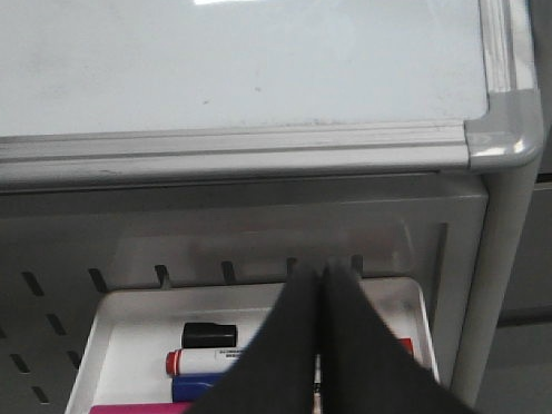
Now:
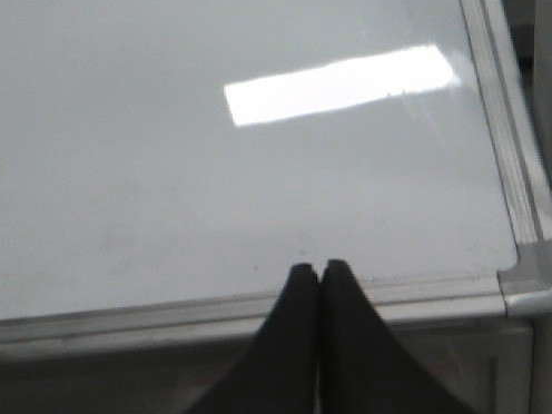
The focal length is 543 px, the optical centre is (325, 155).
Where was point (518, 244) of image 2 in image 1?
[489, 93]
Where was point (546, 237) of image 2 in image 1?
[520, 87]
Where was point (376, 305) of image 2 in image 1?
[334, 148]
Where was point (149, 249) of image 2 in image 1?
[84, 75]
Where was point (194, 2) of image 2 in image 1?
out of view
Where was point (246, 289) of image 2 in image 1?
[194, 125]
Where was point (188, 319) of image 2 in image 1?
[128, 152]
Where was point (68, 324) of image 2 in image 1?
out of view
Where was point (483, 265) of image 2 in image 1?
[450, 113]
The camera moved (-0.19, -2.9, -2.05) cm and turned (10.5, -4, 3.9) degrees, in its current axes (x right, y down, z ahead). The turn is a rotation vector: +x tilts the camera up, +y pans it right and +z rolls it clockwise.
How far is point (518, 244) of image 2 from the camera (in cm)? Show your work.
Match in image 1: (489, 93)
Lens distortion: small
Corrected for the turn = (489, 93) rotated by (-10.5, 4, -3.9) degrees = (529, 180)
Disparity in y = 180 - 244 = -64 px
Pixels from centre = 180 - 155 = 25 px
Depth = (focal length · move down - pixels from centre · move ahead) / disparity = (543 · (-2.9) - 25 · (-2.05)) / (-64) = (-1574.7 - (-51.25)) / (-64) = -1523.45 / (-64) = 23.8 cm
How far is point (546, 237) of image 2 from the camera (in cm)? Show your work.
Match in image 1: (520, 87)
Lens distortion: small
Corrected for the turn = (520, 87) rotated by (-10.5, 4, -3.9) degrees = (560, 172)
Disparity in y = 172 - 237 = -65 px
Pixels from centre = 172 - 155 = 17 px
Depth = (focal length · move down - pixels from centre · move ahead) / disparity = (543 · (-2.9) - 17 · (-2.05)) / (-65) = (-1574.7 - (-34.85)) / (-65) = -1539.85 / (-65) = 23.7 cm
